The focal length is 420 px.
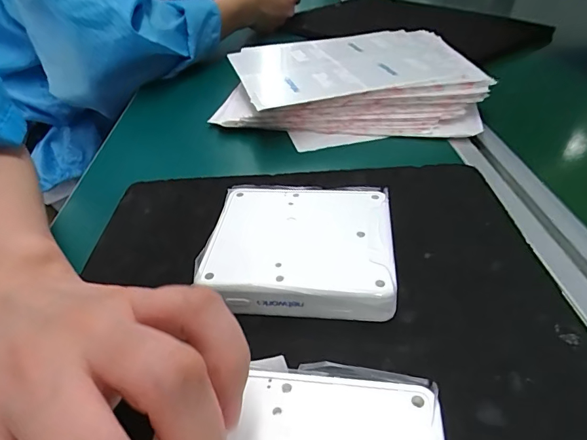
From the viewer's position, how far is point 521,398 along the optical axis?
16.2 cm

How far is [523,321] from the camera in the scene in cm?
18.8

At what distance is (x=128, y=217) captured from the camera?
0.924 feet

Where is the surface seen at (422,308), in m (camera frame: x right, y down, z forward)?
(0.061, 0.042, 0.199)

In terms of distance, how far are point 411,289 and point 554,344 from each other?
63 millimetres

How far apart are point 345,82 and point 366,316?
0.788ft

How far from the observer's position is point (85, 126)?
0.630m

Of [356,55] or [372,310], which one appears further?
[356,55]

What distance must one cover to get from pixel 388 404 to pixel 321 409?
0.023 m

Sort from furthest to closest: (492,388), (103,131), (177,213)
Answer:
(103,131), (177,213), (492,388)

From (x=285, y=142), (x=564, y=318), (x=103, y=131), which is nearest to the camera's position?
(x=564, y=318)

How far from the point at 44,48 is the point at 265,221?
0.405 meters

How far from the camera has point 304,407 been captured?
0.485 feet

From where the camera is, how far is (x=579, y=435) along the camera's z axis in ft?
0.495

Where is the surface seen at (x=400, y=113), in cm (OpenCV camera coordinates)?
(9.2, -9.2, 36.4)

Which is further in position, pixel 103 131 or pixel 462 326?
pixel 103 131

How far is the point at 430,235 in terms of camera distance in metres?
0.238

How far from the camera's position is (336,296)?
7.40 inches

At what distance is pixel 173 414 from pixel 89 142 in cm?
63.7

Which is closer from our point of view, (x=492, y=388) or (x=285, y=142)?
(x=492, y=388)

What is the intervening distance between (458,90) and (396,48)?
11.3 centimetres

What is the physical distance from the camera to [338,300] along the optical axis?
18.9 cm

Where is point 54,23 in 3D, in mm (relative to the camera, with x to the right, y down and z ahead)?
(-245, -202, 433)
